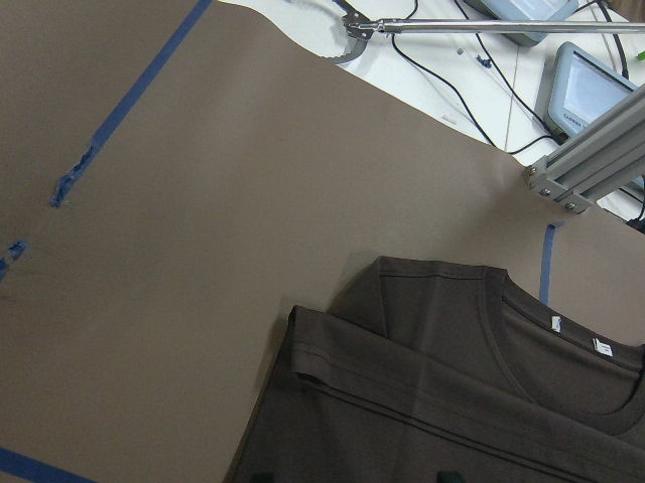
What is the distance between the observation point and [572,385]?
40.7 cm

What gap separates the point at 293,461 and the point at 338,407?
4.7 centimetres

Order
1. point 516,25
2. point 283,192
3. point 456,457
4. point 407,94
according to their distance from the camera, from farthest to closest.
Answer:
point 516,25
point 407,94
point 283,192
point 456,457

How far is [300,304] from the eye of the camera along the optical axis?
35.0 cm

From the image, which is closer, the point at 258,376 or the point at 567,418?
the point at 258,376

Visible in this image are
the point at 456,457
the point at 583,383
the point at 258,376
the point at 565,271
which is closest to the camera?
the point at 258,376

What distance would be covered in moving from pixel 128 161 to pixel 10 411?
180 mm

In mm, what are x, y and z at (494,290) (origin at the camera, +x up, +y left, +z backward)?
(-41, -153, -420)

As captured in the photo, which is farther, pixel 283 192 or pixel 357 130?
pixel 357 130

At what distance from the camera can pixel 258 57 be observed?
436 millimetres

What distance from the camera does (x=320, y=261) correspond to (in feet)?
1.22

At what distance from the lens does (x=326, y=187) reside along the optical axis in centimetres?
40.2

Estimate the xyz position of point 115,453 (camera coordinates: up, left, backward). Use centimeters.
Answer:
(-12.1, 12.0, -27.0)

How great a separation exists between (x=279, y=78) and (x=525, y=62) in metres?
0.54

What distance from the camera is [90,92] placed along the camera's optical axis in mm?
360

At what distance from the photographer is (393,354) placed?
1.173 feet

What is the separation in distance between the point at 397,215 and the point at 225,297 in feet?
0.56

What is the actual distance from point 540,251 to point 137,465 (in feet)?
1.29

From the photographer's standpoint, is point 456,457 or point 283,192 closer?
point 456,457

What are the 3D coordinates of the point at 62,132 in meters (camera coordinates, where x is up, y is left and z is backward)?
(0.081, 0.188, -0.339)

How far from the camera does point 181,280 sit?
1.067 ft

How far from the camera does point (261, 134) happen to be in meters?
0.40

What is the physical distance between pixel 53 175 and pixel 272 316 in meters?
0.18
